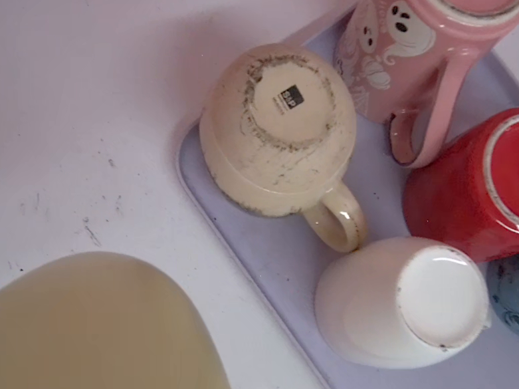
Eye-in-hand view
> Moving the center of a region of interest from the pink mug over to the handle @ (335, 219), is the horizontal move to the left or right? Answer in JSON.
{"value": "left"}
> False or true: from the camera, it is false that the handle is right of the pink mug? Answer in JSON.
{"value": "true"}
